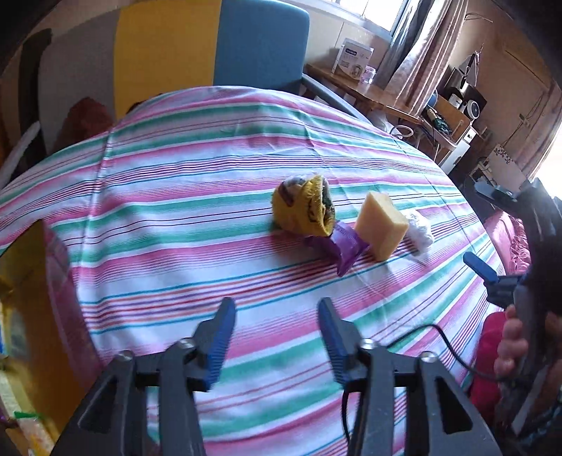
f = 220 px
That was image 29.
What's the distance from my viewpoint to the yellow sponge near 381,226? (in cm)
approximately 21.8 cm
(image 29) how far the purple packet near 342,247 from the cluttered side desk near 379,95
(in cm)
approximately 112.3 cm
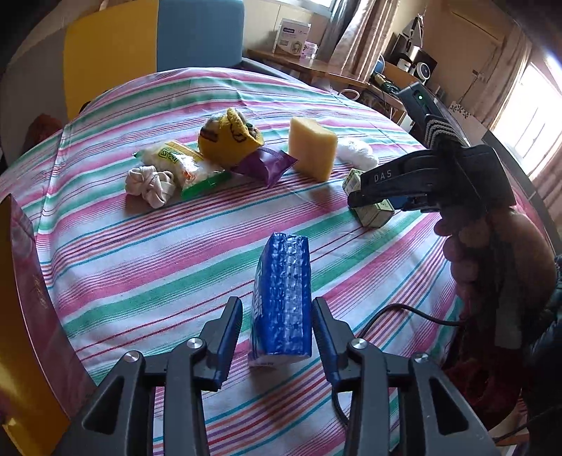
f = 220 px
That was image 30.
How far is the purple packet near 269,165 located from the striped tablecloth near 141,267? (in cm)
approximately 15.2 cm
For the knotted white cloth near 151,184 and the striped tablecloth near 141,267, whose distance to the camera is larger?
the knotted white cloth
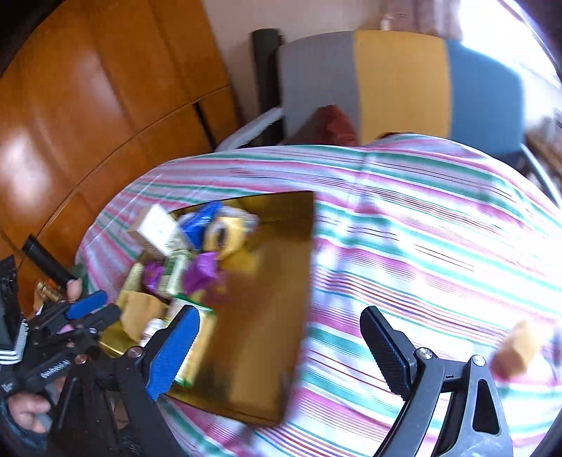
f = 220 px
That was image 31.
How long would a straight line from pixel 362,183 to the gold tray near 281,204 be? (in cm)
approximately 16.0 cm
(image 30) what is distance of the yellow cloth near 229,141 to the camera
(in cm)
approximately 19.7 cm
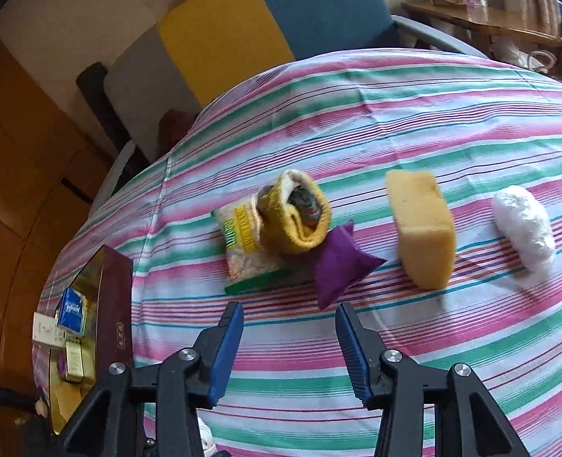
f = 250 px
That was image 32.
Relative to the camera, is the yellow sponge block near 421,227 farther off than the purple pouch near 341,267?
no
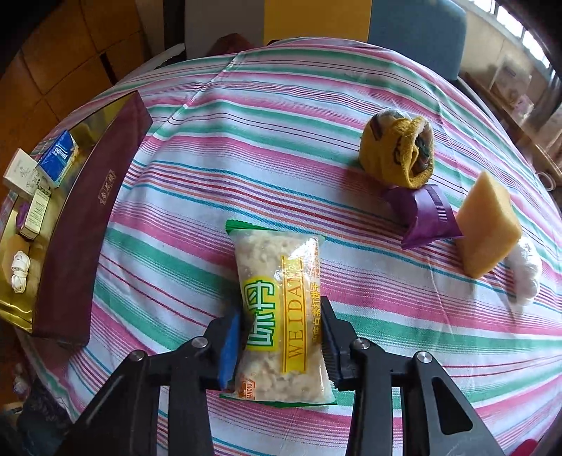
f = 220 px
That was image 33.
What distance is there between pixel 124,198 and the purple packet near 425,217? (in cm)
approximately 24.5 cm
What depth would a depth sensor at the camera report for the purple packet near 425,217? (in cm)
approximately 11.6 cm
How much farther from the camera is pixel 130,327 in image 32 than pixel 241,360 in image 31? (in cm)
4.0 cm
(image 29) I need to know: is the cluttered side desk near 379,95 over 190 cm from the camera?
no
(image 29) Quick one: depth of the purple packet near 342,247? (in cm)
approximately 20.8 cm
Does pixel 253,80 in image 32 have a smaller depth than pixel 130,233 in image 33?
no
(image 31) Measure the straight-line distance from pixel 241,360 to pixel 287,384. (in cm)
approximately 5.8 cm
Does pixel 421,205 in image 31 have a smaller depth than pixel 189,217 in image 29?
no
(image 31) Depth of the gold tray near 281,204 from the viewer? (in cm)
approximately 30.9 cm
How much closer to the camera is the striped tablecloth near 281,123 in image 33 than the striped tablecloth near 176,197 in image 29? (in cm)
3.6 cm
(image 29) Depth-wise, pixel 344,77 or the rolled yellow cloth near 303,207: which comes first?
the rolled yellow cloth near 303,207
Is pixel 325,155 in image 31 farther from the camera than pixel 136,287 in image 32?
yes
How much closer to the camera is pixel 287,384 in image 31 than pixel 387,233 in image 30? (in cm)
5.0 cm
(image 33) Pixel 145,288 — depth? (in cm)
approximately 12.4 cm
